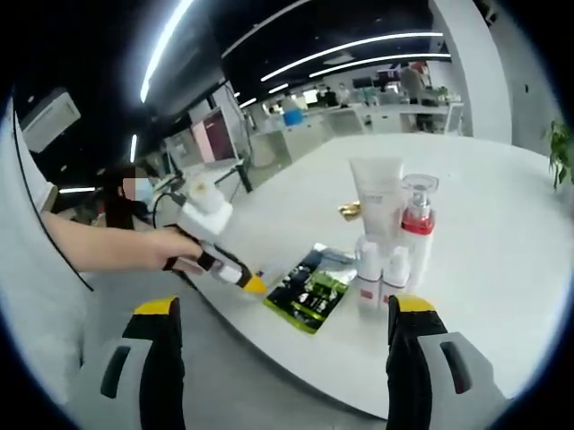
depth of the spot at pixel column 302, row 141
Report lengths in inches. It's 111.0 in away.
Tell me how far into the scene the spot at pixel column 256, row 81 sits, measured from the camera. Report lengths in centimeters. 395.1 cm, roughly.
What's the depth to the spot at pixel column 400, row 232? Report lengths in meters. 0.179 m from the camera.
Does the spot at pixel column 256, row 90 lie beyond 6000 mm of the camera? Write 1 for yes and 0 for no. 0
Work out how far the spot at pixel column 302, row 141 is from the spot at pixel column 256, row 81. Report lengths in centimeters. I get 276.4 cm.
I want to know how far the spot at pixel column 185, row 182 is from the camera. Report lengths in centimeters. The spot at pixel column 185, row 182 sits about 82.1 cm away.
